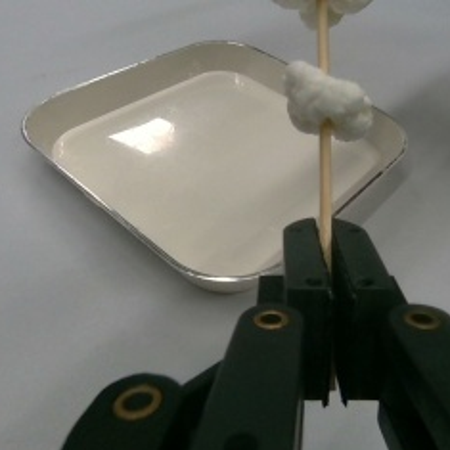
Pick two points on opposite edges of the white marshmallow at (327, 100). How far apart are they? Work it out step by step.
Real size ≈ 1.5 cm
Endpoints: (317, 132), (334, 79)
Apparent size = √((334 - 317)² + (132 - 79)²) = 56 px
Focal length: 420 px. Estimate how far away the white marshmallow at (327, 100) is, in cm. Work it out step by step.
Distance = focal length · real size / apparent size = 420 · 1.5 / 56 = 11.2 cm
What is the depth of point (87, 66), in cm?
26.6
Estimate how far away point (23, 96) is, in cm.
23.6
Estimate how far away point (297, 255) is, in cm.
9.0
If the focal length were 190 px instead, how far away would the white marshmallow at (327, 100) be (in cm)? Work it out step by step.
Distance = focal length · real size / apparent size = 190 · 1.5 / 56 = 5.1 cm
